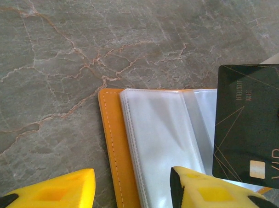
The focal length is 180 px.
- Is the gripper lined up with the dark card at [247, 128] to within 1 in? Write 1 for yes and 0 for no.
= 0
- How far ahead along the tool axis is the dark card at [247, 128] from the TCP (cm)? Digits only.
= 3.9
